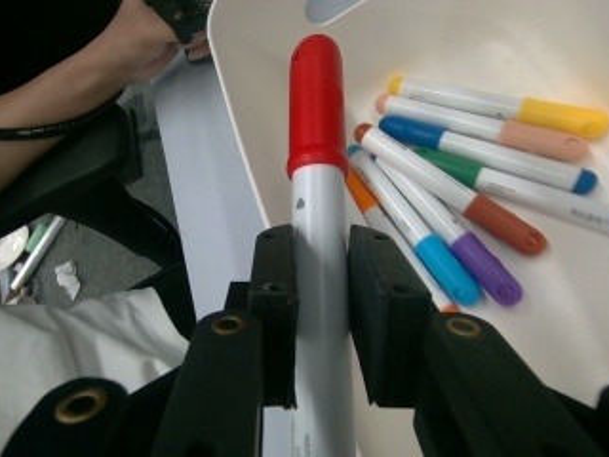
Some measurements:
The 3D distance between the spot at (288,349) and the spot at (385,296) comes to 2.0 centimeters.
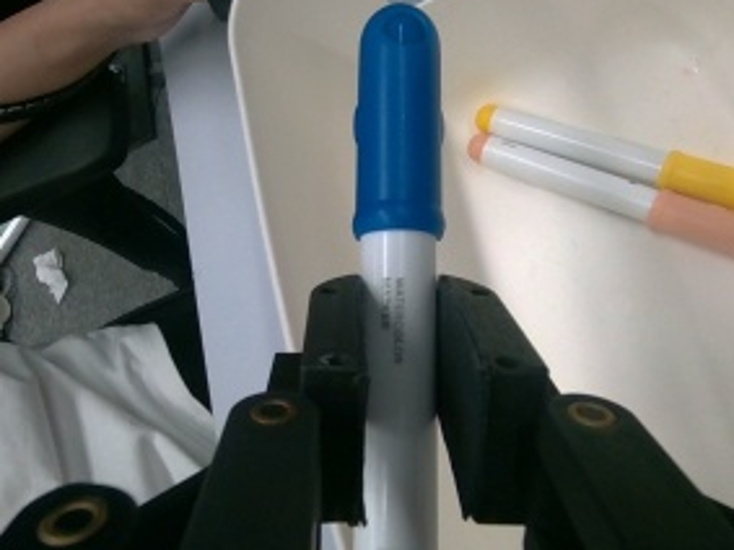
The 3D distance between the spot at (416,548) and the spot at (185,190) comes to 31.9 centimeters.
